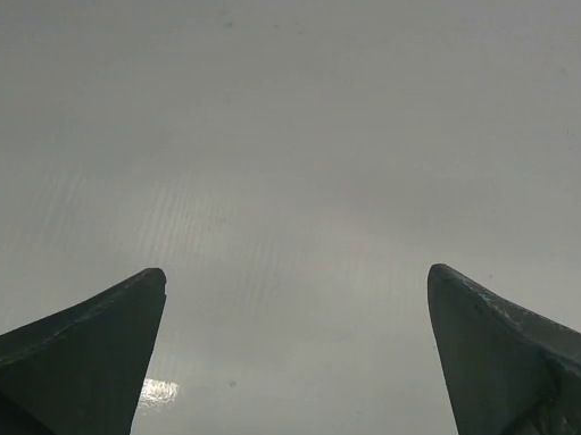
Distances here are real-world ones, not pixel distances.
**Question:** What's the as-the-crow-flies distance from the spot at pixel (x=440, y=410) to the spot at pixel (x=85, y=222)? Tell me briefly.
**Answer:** Around 9.7 inches, point to point.

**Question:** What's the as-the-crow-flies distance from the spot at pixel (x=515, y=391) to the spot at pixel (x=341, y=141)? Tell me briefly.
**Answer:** Around 10.3 inches, point to point.

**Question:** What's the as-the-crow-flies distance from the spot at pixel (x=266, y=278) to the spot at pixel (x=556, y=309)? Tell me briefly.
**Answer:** Around 8.0 inches, point to point.

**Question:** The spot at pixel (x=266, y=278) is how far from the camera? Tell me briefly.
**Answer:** I'd estimate 11.1 inches.

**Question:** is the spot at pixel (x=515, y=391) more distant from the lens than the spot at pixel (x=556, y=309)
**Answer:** no

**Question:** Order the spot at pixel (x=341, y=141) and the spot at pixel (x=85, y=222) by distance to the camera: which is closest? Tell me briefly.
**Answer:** The spot at pixel (x=85, y=222), it seems.

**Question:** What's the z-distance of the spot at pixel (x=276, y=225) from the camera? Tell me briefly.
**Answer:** Close to 11.7 inches.

